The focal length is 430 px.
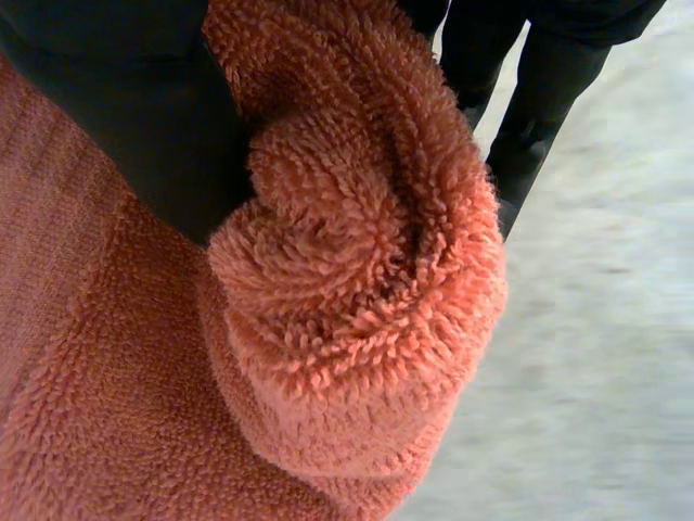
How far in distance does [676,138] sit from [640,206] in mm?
126

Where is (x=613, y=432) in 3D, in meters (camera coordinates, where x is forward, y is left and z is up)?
(0.485, -0.310, -0.201)

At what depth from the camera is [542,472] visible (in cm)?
47.9

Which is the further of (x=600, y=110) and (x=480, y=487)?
(x=600, y=110)

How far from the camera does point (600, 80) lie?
0.644m

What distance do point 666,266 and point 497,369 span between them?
0.259m

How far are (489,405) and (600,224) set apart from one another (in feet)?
0.935

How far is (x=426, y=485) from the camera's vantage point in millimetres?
487

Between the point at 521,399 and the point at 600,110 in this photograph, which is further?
the point at 600,110

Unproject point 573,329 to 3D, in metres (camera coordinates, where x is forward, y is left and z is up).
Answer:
(0.527, -0.285, -0.090)

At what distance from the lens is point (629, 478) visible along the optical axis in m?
0.470

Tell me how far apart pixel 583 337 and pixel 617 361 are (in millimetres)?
46

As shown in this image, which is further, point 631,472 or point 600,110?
point 600,110

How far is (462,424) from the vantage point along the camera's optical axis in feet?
1.654

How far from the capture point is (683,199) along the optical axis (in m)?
0.569

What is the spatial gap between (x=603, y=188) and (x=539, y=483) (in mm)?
391

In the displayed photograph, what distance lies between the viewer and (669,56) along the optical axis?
0.645 metres

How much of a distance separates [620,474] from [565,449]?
6.1cm

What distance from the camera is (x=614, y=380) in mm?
503

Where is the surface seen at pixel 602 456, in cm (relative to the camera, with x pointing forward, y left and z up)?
(47.9, -29.3, -22.6)

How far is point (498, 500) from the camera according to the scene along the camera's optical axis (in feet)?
1.558
